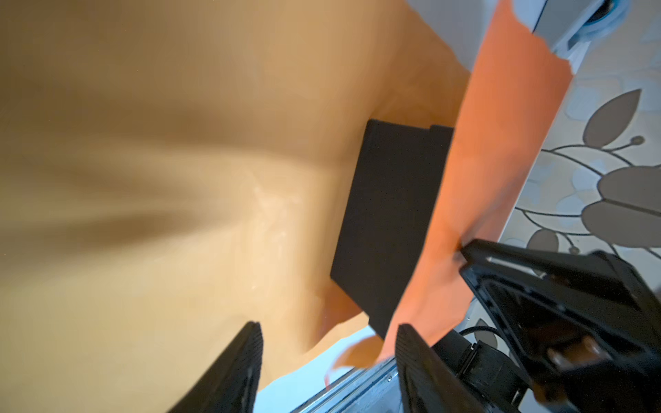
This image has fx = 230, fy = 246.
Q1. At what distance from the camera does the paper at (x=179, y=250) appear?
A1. roughly 11.5 centimeters

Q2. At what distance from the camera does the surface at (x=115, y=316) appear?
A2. roughly 10.8 centimeters

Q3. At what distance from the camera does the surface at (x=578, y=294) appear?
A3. roughly 12.2 centimeters

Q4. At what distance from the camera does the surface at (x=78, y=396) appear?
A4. roughly 11.1 centimeters

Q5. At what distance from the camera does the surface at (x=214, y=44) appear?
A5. roughly 9.3 centimeters

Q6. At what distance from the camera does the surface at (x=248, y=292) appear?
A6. roughly 15.0 centimeters

